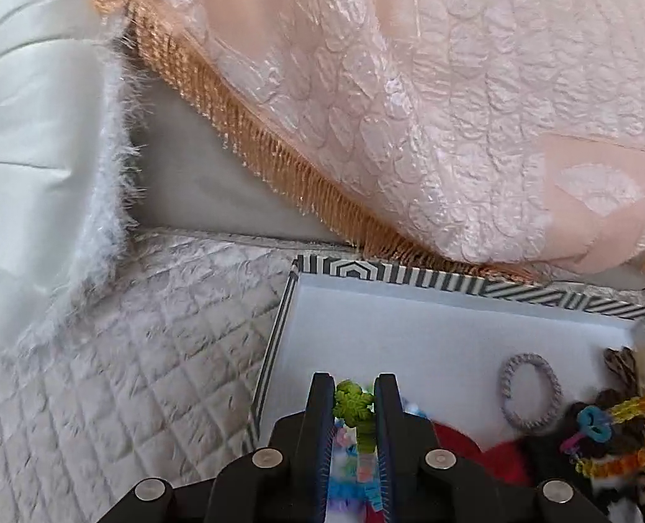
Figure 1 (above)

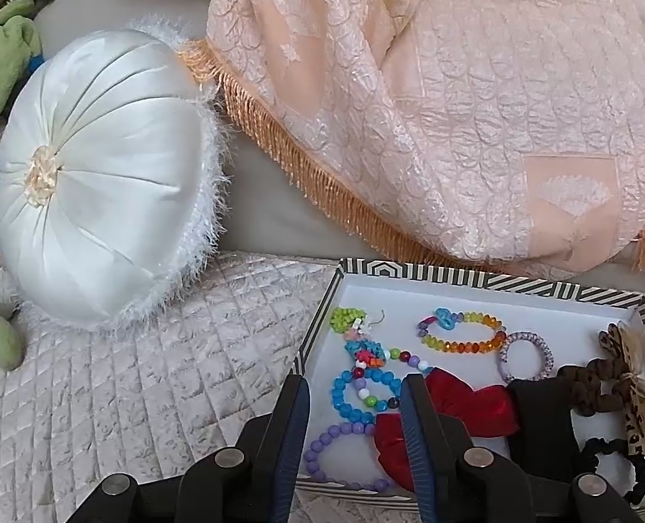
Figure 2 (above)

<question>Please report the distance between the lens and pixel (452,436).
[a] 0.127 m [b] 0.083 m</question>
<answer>b</answer>
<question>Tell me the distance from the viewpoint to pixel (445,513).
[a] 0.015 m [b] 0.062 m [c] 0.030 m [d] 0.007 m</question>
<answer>b</answer>
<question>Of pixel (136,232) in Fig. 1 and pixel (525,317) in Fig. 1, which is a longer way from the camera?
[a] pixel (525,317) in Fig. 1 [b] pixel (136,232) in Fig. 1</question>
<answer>b</answer>
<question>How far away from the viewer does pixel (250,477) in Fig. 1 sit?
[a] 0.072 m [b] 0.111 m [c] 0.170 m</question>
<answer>a</answer>
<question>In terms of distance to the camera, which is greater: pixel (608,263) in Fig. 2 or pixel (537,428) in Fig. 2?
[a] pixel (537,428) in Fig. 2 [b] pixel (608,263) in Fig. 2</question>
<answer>b</answer>
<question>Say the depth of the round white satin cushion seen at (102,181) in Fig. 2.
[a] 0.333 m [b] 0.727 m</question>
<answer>a</answer>
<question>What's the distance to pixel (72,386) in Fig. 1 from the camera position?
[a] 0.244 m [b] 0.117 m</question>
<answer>a</answer>
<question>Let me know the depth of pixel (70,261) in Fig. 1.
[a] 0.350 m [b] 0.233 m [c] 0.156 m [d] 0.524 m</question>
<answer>b</answer>
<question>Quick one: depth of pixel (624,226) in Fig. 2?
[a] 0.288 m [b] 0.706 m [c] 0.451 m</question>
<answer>a</answer>
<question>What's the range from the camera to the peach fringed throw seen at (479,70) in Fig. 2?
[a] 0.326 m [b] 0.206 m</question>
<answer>a</answer>
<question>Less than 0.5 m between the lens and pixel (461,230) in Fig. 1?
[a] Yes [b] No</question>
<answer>a</answer>
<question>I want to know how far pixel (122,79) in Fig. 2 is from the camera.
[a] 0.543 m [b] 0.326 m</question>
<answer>b</answer>
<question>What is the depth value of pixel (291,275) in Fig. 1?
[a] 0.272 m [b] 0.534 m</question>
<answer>a</answer>
